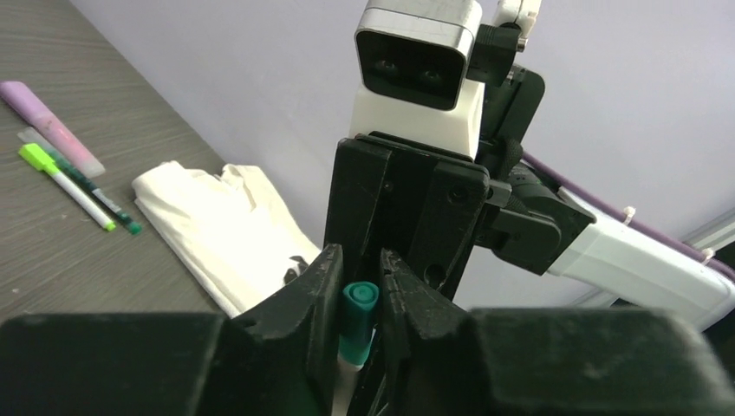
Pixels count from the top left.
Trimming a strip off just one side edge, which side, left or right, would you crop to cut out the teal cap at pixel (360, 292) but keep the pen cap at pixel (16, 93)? right
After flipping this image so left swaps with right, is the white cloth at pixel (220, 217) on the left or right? right
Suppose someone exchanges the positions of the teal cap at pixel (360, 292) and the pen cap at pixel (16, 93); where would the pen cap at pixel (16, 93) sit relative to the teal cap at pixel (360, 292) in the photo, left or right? right
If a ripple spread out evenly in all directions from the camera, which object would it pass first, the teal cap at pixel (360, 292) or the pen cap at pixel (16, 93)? the teal cap
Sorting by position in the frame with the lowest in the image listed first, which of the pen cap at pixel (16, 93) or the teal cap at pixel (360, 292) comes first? the teal cap
